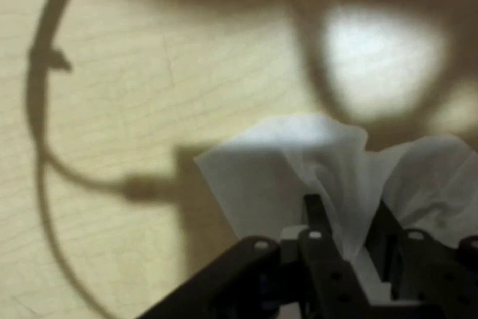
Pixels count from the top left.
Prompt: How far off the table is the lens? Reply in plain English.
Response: The camera is at 17.0 cm.

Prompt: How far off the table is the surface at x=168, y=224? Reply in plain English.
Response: Its height is 0.0 cm.

